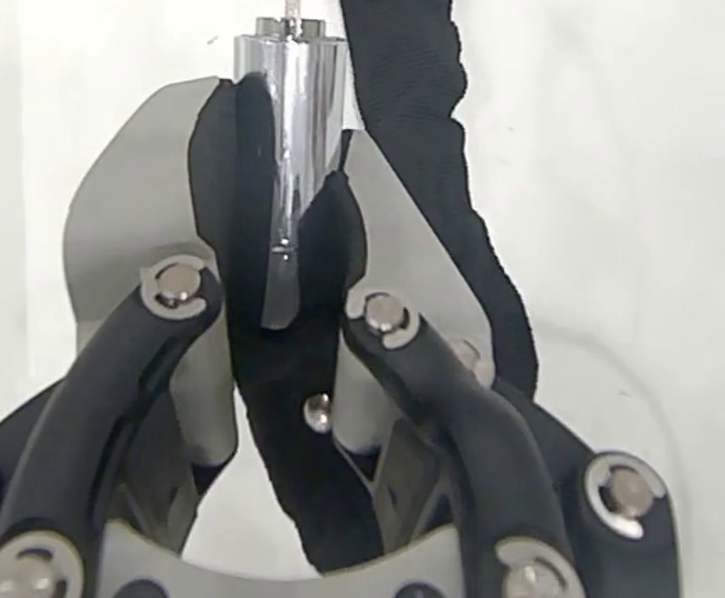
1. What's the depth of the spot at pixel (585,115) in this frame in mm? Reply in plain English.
200 millimetres from the camera.
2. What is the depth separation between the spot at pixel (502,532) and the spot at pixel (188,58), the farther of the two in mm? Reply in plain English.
That's about 123 millimetres.
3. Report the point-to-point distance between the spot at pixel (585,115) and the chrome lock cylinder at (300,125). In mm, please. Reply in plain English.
The distance is about 126 millimetres.
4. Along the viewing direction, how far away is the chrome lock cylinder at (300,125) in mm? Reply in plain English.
Estimated at 104 millimetres.
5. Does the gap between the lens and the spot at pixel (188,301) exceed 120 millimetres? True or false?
false
